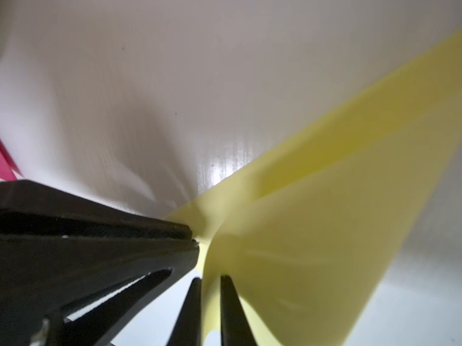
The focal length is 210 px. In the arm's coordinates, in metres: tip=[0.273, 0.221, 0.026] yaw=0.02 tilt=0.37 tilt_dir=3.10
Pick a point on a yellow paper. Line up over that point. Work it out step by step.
Yellow paper: at (364, 163)
Where the gripper would land: (220, 263)
Gap right in the picture ≈ 0.049 m
Gap up in the picture ≈ 0.060 m
Picture right, in the arm's axes = (cos(yaw), sin(yaw)) = (cos(0.02), sin(0.02)) = (1.000, 0.020)
Picture up, in the arm's axes = (-sin(yaw), cos(yaw)) = (-0.020, 1.000)
Move = gap right * picture right + gap up * picture up = 0.049 * (1.000, 0.020) + 0.060 * (-0.020, 1.000) = (0.048, 0.061) m
New position = tip + move = (0.273, 0.221) + (0.048, 0.061) = (0.321, 0.282) m
Distance to move = sqrt(0.048^2 + 0.061^2) = 0.078 m
Lined up already (within 0.02 m)? 0.078 >= 0.02, so no
